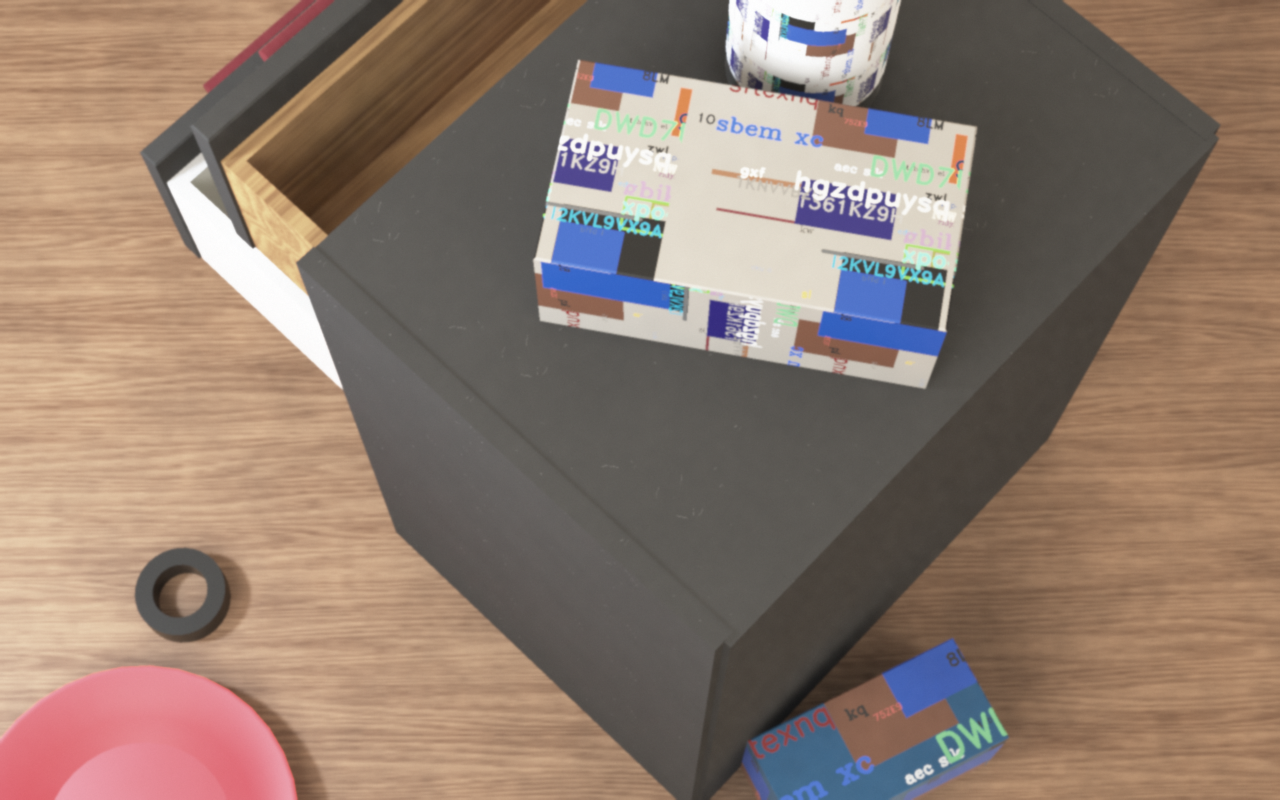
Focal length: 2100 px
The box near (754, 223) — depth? approx. 823 millimetres
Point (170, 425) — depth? approx. 1284 millimetres
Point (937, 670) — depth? approx. 1149 millimetres
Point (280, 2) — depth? approx. 1386 millimetres
